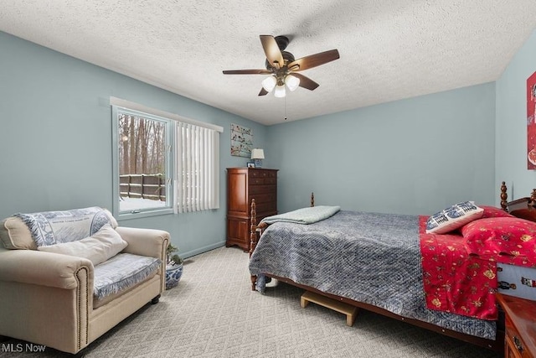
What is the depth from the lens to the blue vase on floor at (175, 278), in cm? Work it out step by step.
Edges: (171, 264), (170, 289)
True size across the view ≈ 27.7 cm
Size in pixels = √((171 - 170)² + (289 - 264)²) = 25 px
Focal length ≈ 230 px
Depth = focal length × true size / size in pixels = 230 × 27.7 / 25 = 254.8 cm
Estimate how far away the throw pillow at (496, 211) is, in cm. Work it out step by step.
Edges: (482, 216), (512, 216)
True size across the view ≈ 25.0 cm
Size in pixels = 512 - 482 = 30 px
Depth = focal length × true size / size in pixels = 230 × 25.0 / 30 = 191.7 cm
